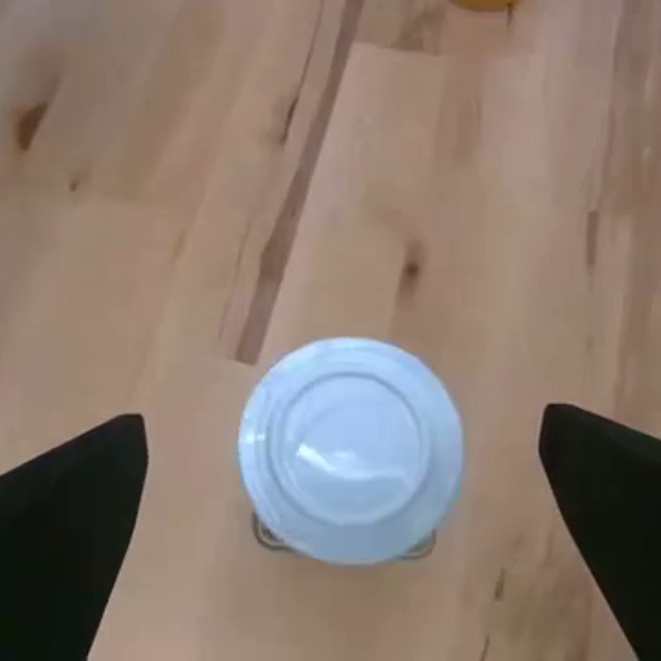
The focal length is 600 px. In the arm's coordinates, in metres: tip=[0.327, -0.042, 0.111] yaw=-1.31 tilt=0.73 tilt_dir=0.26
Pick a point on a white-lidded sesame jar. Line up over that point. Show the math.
White-lidded sesame jar: at (351, 447)
Spot straight below the gripper: (341, 448)
Gap right in the picture: about 0.002 m
Gap up in the picture: about 0.000 m
Picture right, in the arm's axes = (cos(yaw), sin(yaw)) = (cos(-1.31), sin(-1.31)) = (0.258, -0.966)
Picture up, in the arm's axes = (-sin(yaw), cos(yaw)) = (0.966, 0.258)
Move = gap right * picture right + gap up * picture up = 0.002 * (0.258, -0.966) + 0.000 * (0.966, 0.258) = (0.001, -0.002) m
Target = tip + move = (0.327, -0.042) + (0.001, -0.002) = (0.328, -0.044) m
Length of the move = sqrt(0.001^2 + (-0.002)^2) = 0.002 m
Lined up before moving (within 0.02 m)? 0.002 < 0.02, so yes
